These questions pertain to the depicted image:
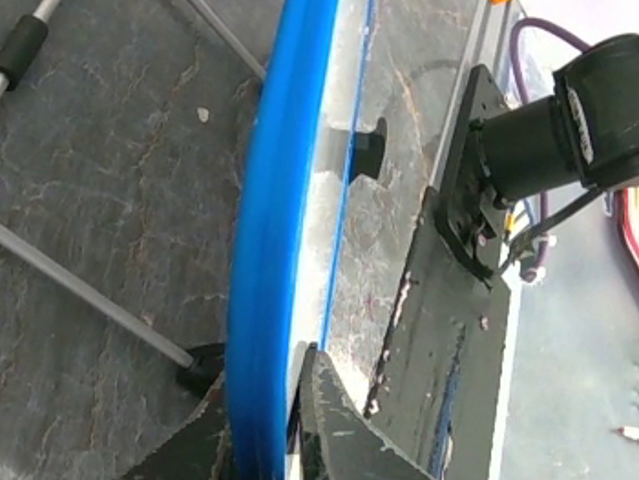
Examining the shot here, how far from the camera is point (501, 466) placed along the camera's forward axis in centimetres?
43.7

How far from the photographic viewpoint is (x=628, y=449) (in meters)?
0.663

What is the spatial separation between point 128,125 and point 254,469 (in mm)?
199

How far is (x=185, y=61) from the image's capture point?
11.98 inches

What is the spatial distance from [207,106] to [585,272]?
0.503 m

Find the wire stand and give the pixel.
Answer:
(28, 35)

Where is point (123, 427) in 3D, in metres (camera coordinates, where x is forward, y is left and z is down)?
(0.227, 0.064, 0.061)

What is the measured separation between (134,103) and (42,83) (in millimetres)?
40

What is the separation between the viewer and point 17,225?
0.217 metres

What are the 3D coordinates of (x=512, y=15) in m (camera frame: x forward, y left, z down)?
(0.738, -0.193, -0.225)

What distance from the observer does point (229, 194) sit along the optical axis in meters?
0.302

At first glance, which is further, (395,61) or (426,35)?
(426,35)

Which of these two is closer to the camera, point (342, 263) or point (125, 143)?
point (125, 143)

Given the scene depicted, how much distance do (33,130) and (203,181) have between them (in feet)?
0.253

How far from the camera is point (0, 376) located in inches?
7.81

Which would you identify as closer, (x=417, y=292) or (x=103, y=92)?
(x=103, y=92)

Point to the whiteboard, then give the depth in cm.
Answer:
[283, 203], 8.5 cm

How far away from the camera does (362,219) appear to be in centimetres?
38.6

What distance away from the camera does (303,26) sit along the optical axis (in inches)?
3.59
